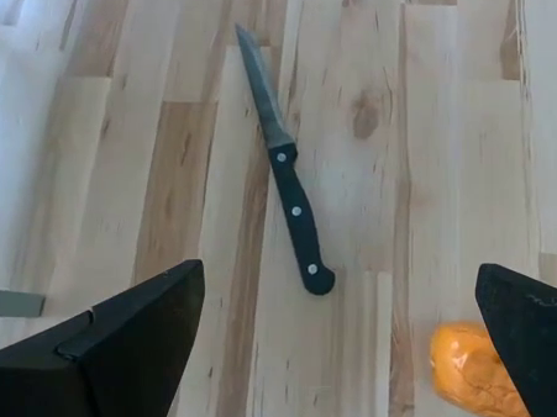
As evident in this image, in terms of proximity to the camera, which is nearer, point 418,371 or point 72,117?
point 418,371

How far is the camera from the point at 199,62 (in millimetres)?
315

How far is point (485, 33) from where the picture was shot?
11.55 inches

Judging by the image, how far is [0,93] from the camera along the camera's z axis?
0.328 meters

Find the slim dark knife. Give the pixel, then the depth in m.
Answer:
[285, 194], 0.269 m

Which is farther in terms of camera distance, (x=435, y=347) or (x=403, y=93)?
(x=403, y=93)

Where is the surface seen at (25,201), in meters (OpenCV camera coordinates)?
(-0.184, -0.005, 0.302)

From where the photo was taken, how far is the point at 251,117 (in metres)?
0.298

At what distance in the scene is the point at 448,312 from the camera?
0.810ft

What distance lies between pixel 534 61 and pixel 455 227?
0.143 metres

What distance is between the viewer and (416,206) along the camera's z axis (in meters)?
0.267

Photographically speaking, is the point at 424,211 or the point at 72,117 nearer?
the point at 424,211

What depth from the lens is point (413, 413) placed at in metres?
0.235

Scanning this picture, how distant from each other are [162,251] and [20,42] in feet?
0.711

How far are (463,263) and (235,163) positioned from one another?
17.1cm

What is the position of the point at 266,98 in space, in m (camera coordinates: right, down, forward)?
(-0.008, -0.081, 0.297)

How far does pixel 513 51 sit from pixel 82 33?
33.7 cm

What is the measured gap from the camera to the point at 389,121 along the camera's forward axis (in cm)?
28.4
